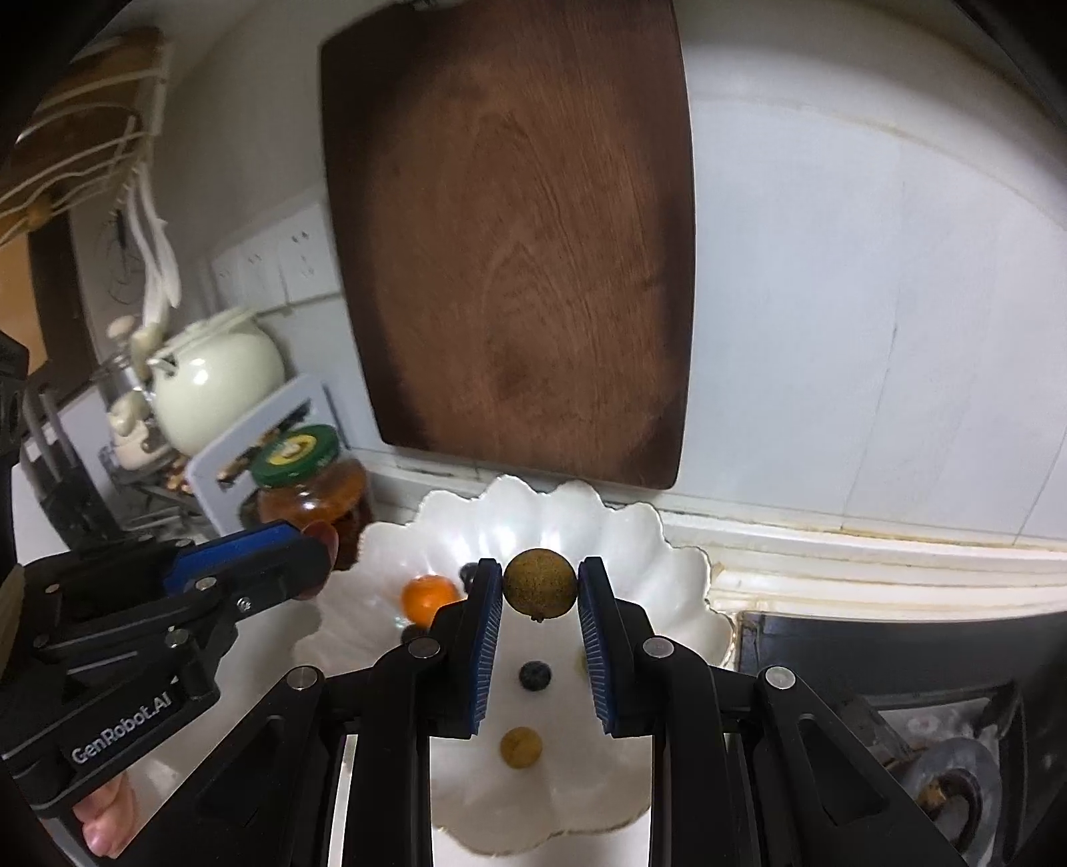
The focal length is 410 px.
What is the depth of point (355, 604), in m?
0.28
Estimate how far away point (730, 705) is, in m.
0.06
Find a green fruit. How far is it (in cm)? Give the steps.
Position in the image: (539, 579)
Opposite edges: (525, 615), (556, 553)
Apparent size = √((556 − 525)² + (615 − 553)²) = 69 px
Real size ≈ 2.1 cm
Depth = focal length × real size / apparent size = 410 × 2.1 / 69 = 12.5 cm
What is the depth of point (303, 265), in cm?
31.8
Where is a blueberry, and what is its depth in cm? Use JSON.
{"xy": [535, 675], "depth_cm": 25.0}
